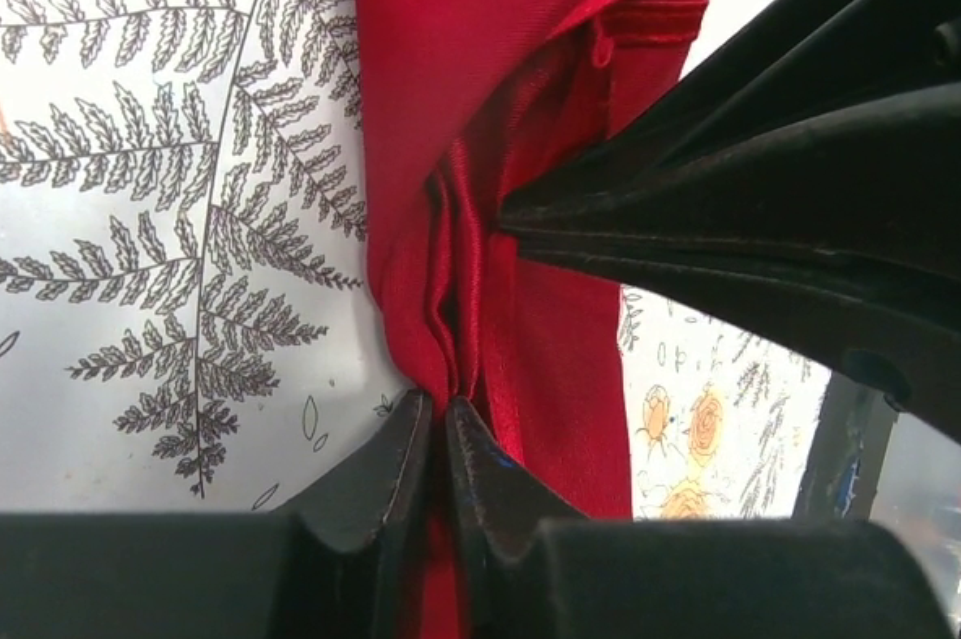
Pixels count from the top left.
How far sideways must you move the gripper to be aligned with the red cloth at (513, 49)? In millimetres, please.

Right by 14mm.

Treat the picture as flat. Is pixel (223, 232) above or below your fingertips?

Above.

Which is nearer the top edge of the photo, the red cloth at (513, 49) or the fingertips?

The red cloth at (513, 49).

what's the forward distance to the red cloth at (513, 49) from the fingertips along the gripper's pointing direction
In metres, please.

Around 0.031m.

